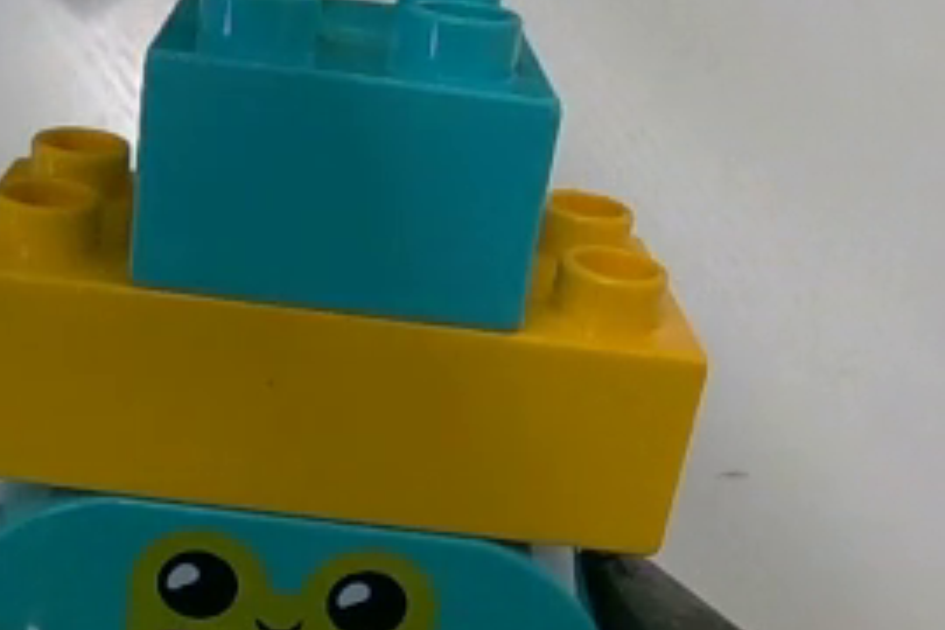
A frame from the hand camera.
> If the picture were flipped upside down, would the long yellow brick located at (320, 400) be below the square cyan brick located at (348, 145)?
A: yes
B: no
B: no
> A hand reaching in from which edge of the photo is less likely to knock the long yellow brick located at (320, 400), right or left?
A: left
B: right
B: right
